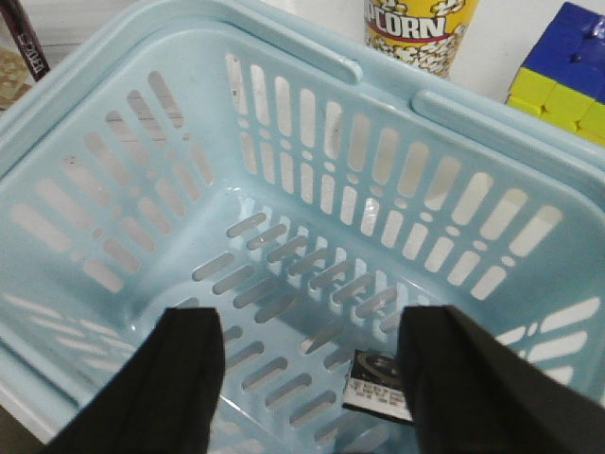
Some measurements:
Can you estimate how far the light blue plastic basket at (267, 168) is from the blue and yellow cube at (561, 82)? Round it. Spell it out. twenty-four centimetres
